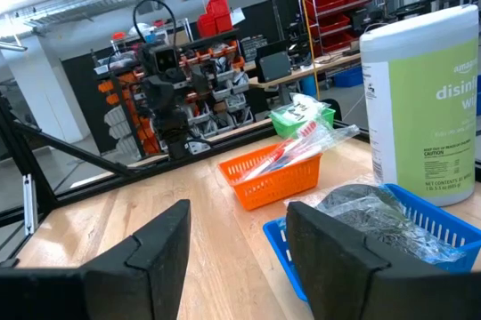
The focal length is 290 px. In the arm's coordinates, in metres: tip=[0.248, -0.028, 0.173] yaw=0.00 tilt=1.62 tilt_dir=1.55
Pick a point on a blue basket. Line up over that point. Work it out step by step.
Blue basket: pixel (428, 213)
Spot straight below the gripper: below the picture
Offset right in the picture: about 0.163 m
Offset up in the picture: about 0.138 m
Picture right, in the arm's axes = (cos(yaw), sin(yaw)) = (cos(0.00), sin(0.00)) = (1.000, 0.000)
Picture up, in the arm's axes = (-sin(yaw), cos(yaw)) = (0.000, 1.000)
Move = offset right * picture right + offset up * picture up = 0.163 * (1.000, 0.000) + 0.138 * (0.000, 1.000) = (0.163, 0.138) m
Target = tip + move = (0.248, -0.028) + (0.163, 0.138) = (0.411, 0.110) m
Length of the move = sqrt(0.163^2 + 0.138^2) = 0.214 m
Lined up before the move (within 0.02 m)? 0.214 >= 0.02, so no
